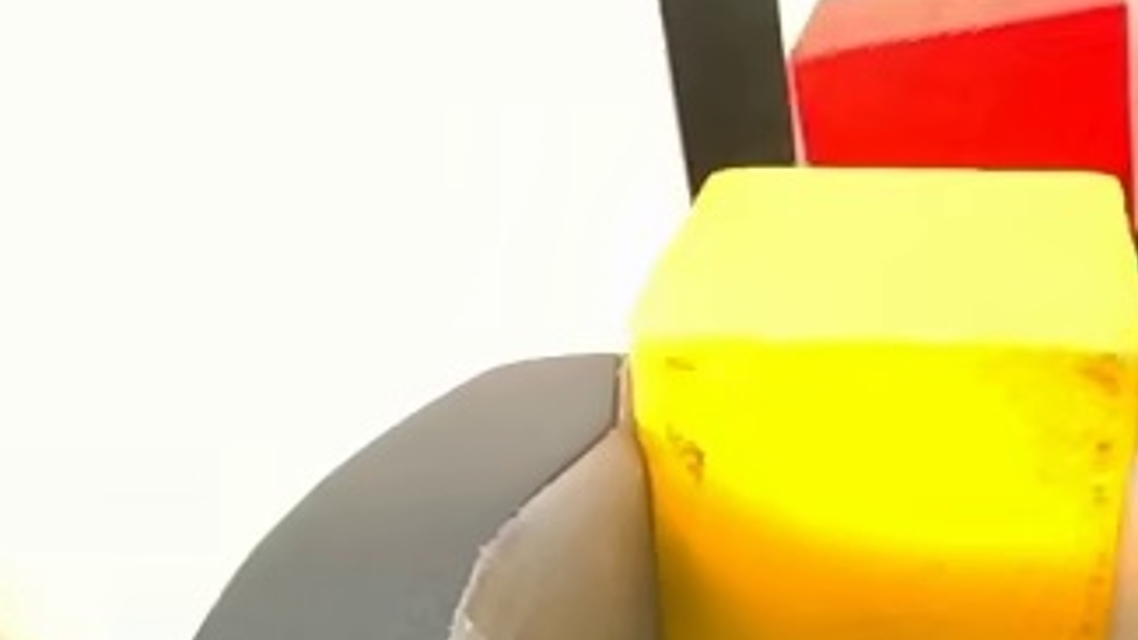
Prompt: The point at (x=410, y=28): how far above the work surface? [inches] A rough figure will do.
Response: 0 inches

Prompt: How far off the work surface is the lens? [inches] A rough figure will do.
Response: 8 inches

